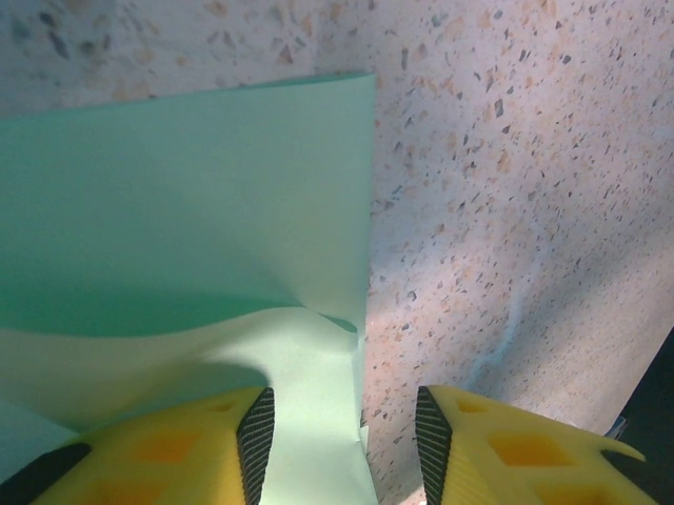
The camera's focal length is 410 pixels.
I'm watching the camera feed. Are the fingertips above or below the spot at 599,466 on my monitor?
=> above
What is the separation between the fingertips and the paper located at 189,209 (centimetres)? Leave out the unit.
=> 5.6
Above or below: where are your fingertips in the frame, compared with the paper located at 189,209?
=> below
